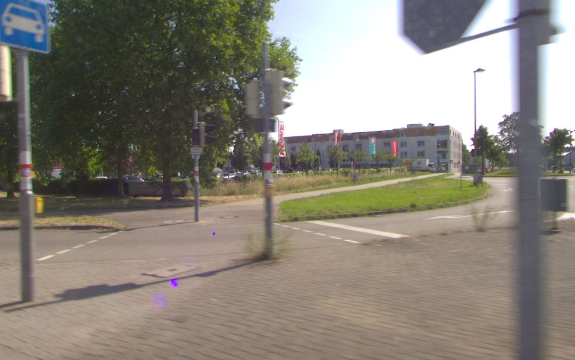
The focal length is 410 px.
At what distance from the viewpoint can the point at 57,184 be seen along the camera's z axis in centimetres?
4399

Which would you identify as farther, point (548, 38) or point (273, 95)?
point (273, 95)

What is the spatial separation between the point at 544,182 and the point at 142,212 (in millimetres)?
15634

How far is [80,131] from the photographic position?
21.0 metres

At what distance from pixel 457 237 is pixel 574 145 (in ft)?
230

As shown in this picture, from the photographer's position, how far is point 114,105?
21054mm

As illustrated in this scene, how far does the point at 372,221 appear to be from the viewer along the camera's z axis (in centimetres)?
1347

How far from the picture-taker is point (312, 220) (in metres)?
14.1

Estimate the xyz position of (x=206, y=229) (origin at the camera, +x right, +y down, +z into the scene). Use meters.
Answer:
(-2.39, 1.40, 11.76)

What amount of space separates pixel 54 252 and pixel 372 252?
641 centimetres

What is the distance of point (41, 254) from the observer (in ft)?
25.4

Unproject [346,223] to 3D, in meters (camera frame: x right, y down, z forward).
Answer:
(1.83, 1.33, 13.15)

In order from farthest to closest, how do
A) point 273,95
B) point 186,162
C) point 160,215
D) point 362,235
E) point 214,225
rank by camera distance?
point 186,162 → point 160,215 → point 214,225 → point 362,235 → point 273,95

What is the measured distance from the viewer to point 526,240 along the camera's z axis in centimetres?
303

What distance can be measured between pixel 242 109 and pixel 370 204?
9.06 metres

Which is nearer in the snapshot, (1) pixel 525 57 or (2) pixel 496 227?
(1) pixel 525 57

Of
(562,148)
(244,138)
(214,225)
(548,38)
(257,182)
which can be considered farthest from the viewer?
(562,148)

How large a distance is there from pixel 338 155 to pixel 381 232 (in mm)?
46585

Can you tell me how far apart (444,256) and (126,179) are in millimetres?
30635

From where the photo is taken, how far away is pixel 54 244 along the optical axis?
29.3ft

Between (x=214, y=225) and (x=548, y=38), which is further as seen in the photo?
(x=214, y=225)

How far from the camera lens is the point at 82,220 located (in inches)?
519

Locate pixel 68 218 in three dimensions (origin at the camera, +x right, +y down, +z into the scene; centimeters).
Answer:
(-778, 130, 1375)
